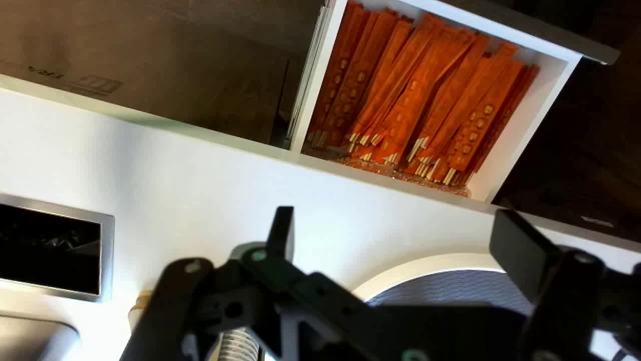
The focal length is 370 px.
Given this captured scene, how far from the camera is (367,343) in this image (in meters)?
0.072

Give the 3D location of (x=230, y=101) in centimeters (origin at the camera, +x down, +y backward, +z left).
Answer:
(-27.2, -124.7, 31.4)

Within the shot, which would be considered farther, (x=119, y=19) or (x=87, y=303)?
(x=119, y=19)

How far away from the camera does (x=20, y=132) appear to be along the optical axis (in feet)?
1.467

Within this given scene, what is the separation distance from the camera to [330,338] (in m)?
0.080

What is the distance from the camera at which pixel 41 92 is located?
1.430 ft

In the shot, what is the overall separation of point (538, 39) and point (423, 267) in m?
0.342

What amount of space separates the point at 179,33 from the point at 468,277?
111.9cm

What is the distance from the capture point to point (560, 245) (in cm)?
54.4

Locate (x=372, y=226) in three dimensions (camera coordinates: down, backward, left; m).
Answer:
(0.066, -0.532, -0.071)

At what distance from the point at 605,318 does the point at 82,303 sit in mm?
711

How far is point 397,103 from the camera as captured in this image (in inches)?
22.34

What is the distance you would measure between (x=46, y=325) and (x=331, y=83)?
630mm

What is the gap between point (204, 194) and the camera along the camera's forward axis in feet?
1.620

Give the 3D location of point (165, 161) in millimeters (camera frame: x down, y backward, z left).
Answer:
(-25, -468, 201)

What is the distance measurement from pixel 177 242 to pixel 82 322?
0.269 meters

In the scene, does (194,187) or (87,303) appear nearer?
(194,187)

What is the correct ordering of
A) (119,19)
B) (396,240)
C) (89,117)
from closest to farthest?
(89,117) → (396,240) → (119,19)

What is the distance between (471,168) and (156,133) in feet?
1.577

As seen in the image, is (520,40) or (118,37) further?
(118,37)

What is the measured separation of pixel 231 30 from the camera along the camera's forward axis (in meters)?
1.219

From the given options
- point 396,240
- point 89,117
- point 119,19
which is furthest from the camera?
point 119,19

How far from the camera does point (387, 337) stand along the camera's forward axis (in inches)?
2.90
